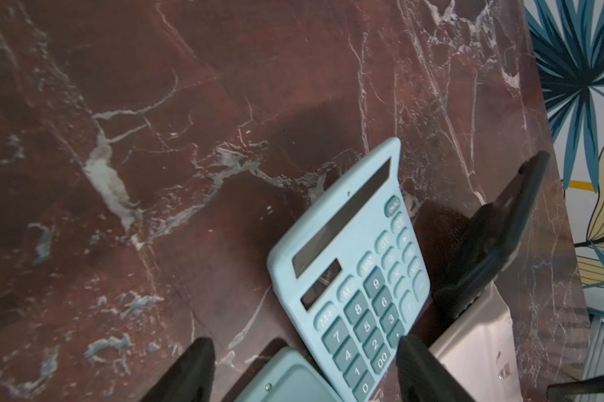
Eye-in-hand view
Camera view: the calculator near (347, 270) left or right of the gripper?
Looks like right.

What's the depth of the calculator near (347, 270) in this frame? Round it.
The camera is 18 cm from the calculator near (347, 270).

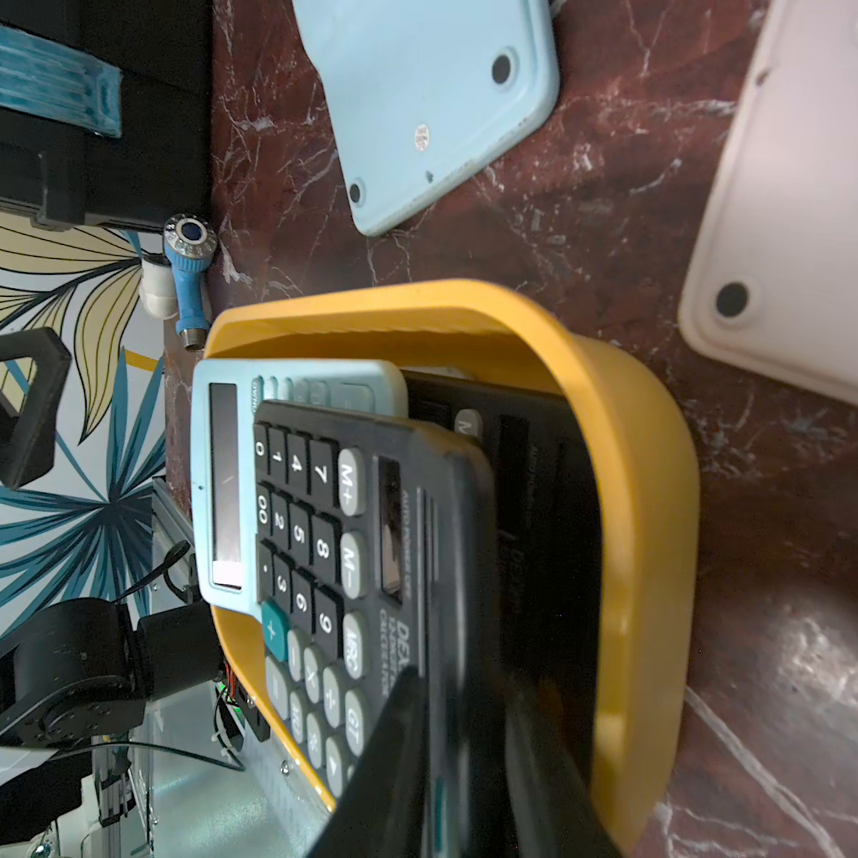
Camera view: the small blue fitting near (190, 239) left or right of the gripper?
Looks like left.

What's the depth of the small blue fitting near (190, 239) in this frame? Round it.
The camera is 40 cm from the small blue fitting near (190, 239).

